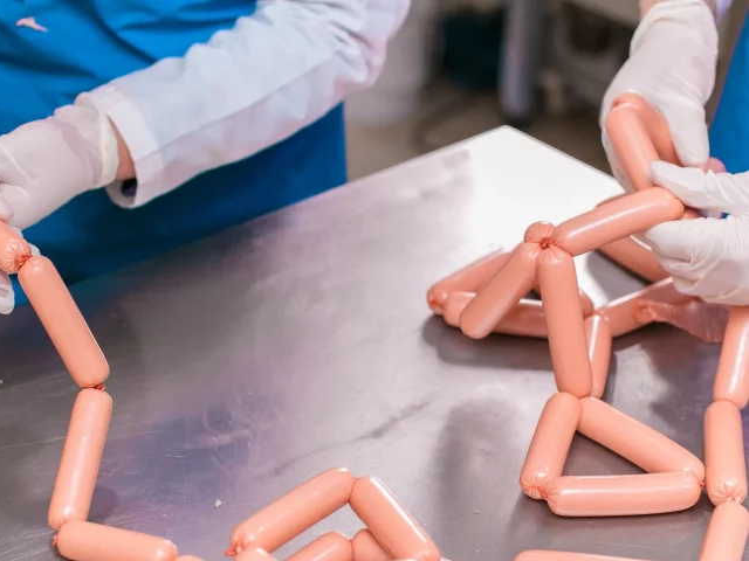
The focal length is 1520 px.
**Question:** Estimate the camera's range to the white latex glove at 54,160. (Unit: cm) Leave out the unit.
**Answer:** 119.8

